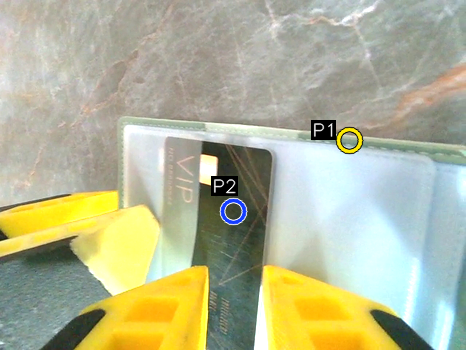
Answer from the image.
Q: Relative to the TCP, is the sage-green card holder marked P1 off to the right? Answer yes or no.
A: yes
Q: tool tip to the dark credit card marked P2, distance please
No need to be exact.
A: It's 2 cm.
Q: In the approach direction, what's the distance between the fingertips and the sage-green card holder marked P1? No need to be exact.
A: About 1 cm, forward only.
